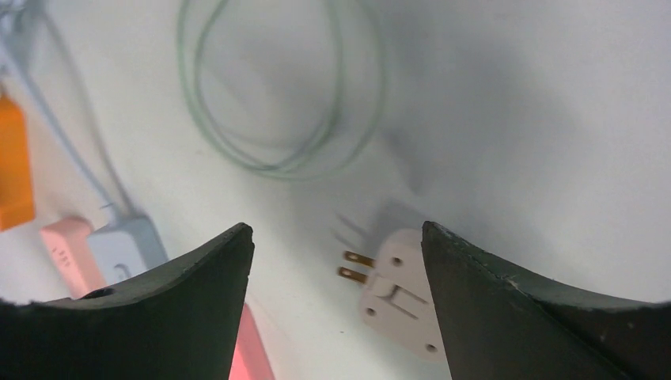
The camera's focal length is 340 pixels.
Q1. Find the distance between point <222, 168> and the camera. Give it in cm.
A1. 21.7 centimetres

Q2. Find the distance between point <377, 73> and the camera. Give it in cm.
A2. 14.9 centimetres

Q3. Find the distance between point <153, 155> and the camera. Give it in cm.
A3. 24.4 centimetres

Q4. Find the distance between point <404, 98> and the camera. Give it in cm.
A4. 14.8 centimetres

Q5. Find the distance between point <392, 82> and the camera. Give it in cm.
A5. 14.8 centimetres

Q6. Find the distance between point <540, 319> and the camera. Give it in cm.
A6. 6.3 centimetres

